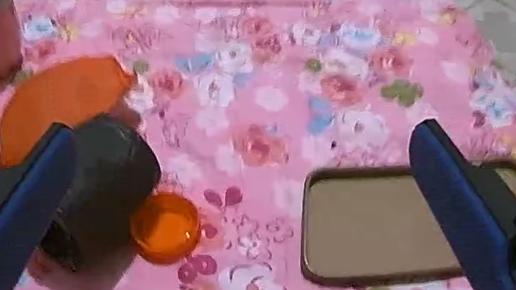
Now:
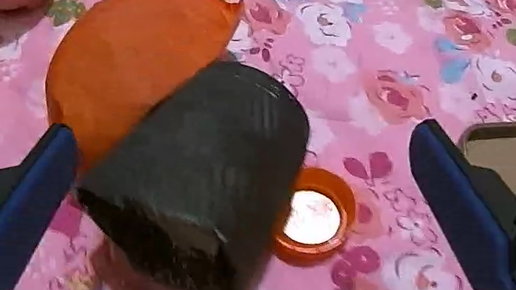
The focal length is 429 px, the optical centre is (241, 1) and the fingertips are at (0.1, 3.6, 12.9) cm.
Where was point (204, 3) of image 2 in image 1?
[110, 77]
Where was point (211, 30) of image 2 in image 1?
[104, 94]
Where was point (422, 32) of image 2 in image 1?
[299, 93]
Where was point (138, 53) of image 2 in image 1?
[55, 113]
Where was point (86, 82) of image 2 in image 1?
[20, 133]
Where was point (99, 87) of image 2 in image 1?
[25, 131]
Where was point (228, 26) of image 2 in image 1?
[123, 93]
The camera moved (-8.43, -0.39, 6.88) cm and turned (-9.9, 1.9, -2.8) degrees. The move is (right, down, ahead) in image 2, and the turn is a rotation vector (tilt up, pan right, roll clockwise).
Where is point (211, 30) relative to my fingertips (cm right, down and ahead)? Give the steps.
Same point in image 1: (104, 94)
Lens distortion: too large to triangulate
Depth ~ 19.3 cm
Right of the camera = (x - centre x) * depth / focal length = (211 - 241) * 19.3 / 429 = -1.3 cm
Down from the camera = (y - centre y) * depth / focal length = (30 - 1) * 19.3 / 429 = 1.3 cm
From the fingertips = (right, down, depth) - fingertips = (-1.3, 1.3, 19.3) - (0.1, 3.6, 12.9) = (-1.4, -2.3, 6.4) cm
Would the fingertips close on that exact spot? no
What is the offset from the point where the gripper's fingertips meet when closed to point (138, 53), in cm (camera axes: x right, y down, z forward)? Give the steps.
Same point in image 1: (55, 113)
Lens distortion: too large to triangulate
Depth ~ 17.6 cm
Right of the camera = (x - centre x) * depth / focal length = (138 - 241) * 17.6 / 429 = -4.2 cm
Down from the camera = (y - centre y) * depth / focal length = (53 - 1) * 17.6 / 429 = 2.1 cm
From the fingertips = (right, down, depth) - fingertips = (-4.2, 2.1, 17.6) - (0.1, 3.6, 12.9) = (-4.3, -1.5, 4.7) cm
Would the fingertips close on that exact spot? no
